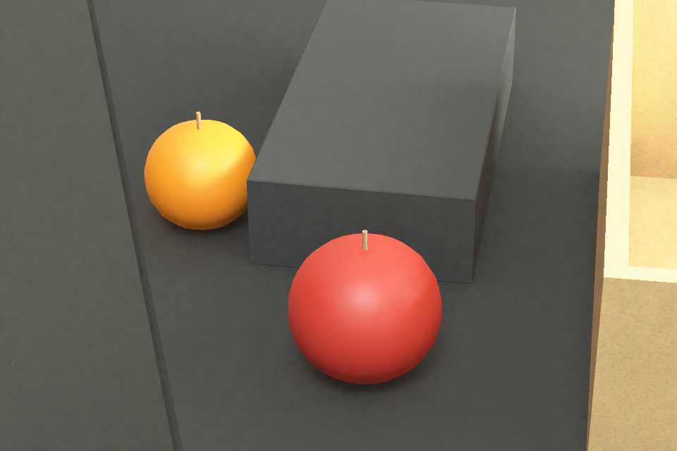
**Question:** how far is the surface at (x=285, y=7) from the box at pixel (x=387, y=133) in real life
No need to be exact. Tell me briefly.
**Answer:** It's about 30 centimetres.

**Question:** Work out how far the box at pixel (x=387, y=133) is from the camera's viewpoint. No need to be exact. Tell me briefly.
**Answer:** 96 centimetres or so.

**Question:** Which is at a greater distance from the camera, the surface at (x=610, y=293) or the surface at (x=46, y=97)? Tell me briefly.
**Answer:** The surface at (x=46, y=97) is further.

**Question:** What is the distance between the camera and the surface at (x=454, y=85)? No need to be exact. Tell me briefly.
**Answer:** Looks like 101 centimetres.

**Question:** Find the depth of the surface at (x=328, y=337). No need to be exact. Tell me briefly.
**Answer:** The camera is 82 centimetres from the surface at (x=328, y=337).

